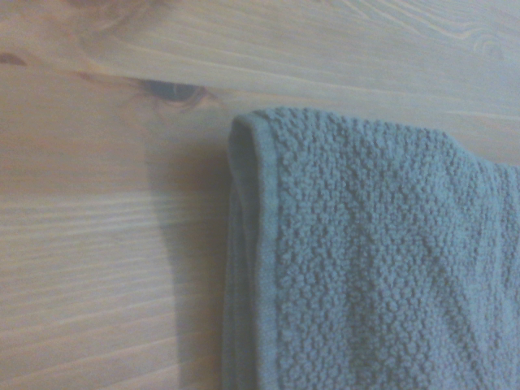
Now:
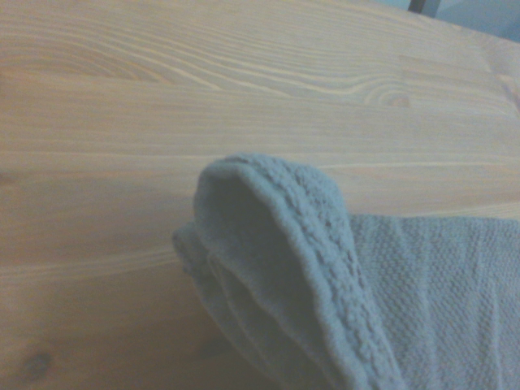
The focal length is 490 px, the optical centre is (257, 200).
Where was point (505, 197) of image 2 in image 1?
out of view
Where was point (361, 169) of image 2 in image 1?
[479, 118]
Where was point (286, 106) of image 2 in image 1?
[418, 44]
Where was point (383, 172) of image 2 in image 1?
[494, 123]
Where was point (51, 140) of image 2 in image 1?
[241, 55]
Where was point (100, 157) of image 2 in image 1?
[282, 79]
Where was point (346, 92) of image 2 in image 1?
[459, 37]
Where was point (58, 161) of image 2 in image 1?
[249, 79]
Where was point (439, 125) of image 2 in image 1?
out of view
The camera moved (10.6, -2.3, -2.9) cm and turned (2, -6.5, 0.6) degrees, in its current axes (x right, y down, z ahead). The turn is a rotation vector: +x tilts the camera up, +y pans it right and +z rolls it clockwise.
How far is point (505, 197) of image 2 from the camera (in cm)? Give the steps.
Match in image 1: out of view, so can't triangulate
Estimated depth ≈ 41.8 cm
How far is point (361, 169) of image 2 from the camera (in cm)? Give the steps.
Match in image 1: (479, 118)
Lens distortion: small
With the camera's turn undone = (479, 118) rotated by (-2, 6.5, -0.6) degrees = (548, 128)
Shift in x = 548 − 361 = 187 px
Pixels from centre = 548 − 257 = 291 px
Depth = (focal length × move right − pixels from centre × move ahead) / shift = (490 × 10.6 − 291 × (-2.9)) / 187 = (5194 − (-843.9)) / 187 = 6037.9 / 187 = 32.3 cm
